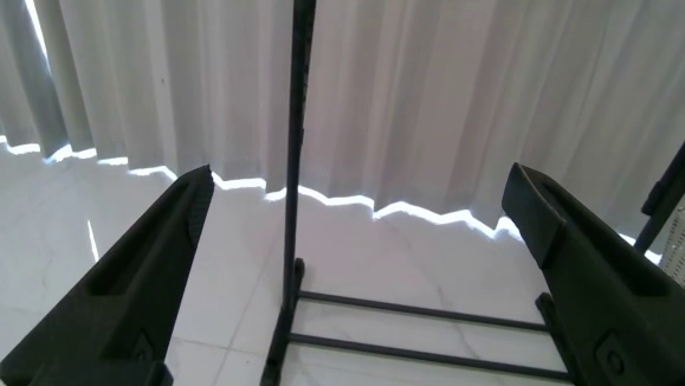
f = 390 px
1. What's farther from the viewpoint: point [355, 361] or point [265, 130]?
Point [265, 130], by depth.
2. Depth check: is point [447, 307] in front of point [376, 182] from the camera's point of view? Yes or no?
yes
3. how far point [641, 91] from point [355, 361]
About 118cm.
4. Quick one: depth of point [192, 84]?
136cm from the camera.
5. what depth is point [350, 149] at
It's roughly 141cm from the lens.
